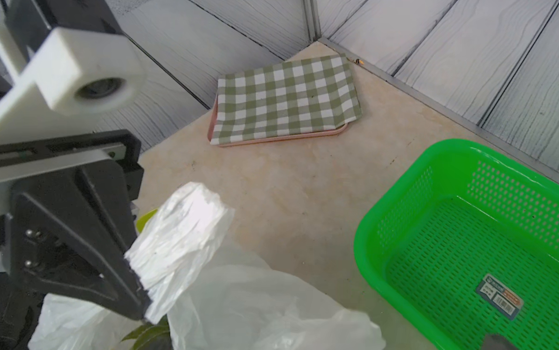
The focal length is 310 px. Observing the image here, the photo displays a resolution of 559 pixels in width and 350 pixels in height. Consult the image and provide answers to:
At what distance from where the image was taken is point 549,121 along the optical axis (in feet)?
1.473

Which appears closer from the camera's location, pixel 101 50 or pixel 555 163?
pixel 101 50

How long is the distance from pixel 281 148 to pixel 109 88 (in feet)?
1.599

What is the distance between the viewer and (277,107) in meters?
0.690

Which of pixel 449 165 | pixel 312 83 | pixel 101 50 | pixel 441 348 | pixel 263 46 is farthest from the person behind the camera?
pixel 263 46

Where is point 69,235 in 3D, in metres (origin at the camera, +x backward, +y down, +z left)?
(-0.170, 0.027, 0.098)

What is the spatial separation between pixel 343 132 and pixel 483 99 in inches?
10.65

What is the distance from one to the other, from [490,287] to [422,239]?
0.108 m

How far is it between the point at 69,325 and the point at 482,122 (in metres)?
0.647

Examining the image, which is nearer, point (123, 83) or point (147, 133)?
point (123, 83)

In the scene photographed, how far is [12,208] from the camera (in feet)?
0.574

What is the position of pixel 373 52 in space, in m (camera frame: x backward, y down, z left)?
(-0.706, -0.269, -0.225)

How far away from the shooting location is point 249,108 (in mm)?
709

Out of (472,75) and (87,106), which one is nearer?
(87,106)

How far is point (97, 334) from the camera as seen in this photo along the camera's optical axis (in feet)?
0.777

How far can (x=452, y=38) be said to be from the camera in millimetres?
520

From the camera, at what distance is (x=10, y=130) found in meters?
0.173

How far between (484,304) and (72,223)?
46.0 cm

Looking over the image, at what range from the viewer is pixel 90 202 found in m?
0.182

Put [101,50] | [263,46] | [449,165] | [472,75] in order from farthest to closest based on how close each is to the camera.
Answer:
[263,46], [472,75], [449,165], [101,50]

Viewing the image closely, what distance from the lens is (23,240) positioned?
0.184 m

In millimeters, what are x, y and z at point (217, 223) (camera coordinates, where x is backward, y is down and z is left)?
(-156, 21, 28)

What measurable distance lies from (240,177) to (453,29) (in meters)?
0.468
